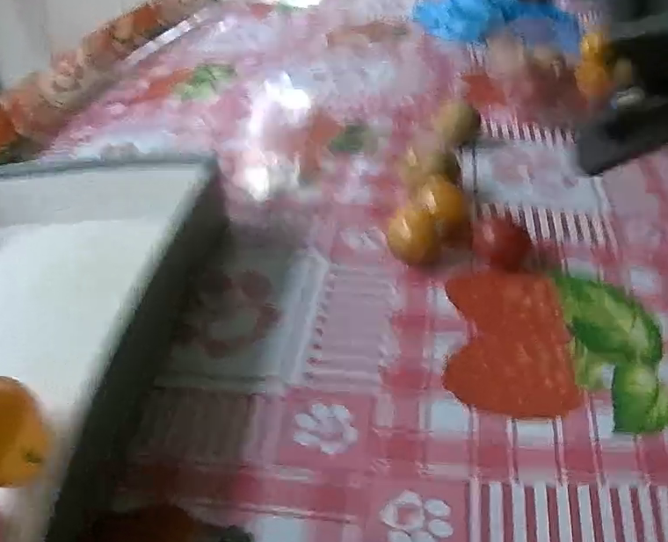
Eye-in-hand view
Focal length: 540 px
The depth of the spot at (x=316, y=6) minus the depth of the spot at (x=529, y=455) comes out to 43 centimeters.
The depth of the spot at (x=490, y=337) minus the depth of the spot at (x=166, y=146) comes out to -14 centimeters.
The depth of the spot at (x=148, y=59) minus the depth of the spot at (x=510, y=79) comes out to 17 centimeters.
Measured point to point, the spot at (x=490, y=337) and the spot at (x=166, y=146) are 23 centimeters apart.
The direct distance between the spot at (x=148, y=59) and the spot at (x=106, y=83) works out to 6 centimeters.
